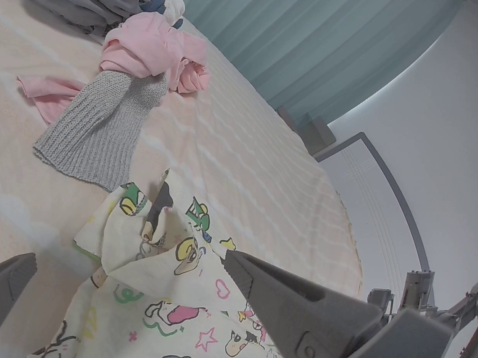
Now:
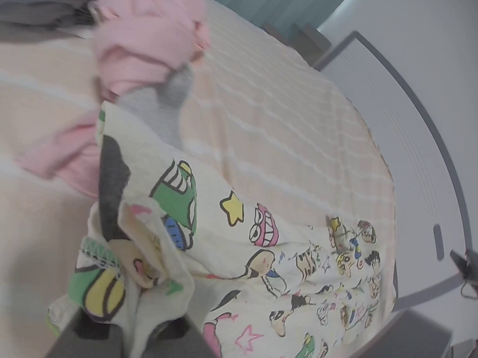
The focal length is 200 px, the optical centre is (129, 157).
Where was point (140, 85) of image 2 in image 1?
[121, 70]
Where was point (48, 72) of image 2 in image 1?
[68, 54]
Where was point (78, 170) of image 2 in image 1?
[50, 108]
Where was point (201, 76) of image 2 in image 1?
[186, 108]
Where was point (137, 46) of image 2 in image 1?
[126, 44]
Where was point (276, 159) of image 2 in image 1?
[233, 196]
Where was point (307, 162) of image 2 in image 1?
[269, 219]
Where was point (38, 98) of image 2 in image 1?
[53, 64]
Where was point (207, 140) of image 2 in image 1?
[168, 147]
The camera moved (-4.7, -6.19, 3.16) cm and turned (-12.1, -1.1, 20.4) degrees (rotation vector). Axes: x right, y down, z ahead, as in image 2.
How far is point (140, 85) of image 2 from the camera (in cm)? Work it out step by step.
Match in image 1: (121, 70)
Lens distortion: small
Without the rotation = (121, 70) rotated by (12.1, 1.1, -20.4) degrees = (83, 24)
Disparity in y = 24 - 85 = -61 px
Pixels from centre = 24 - 157 = -133 px
Depth = (focal length * move down - pixels from centre * move ahead) / disparity = (200 * (-6.19) - (-133) * 3.16) / (-61) = (-1238 - (-420.28)) / (-61) = -817.72 / (-61) = 13.4 cm
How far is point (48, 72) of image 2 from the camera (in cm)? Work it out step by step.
Match in image 1: (68, 54)
Lens distortion: too large to triangulate
Depth by eye ≈ 17.8 cm
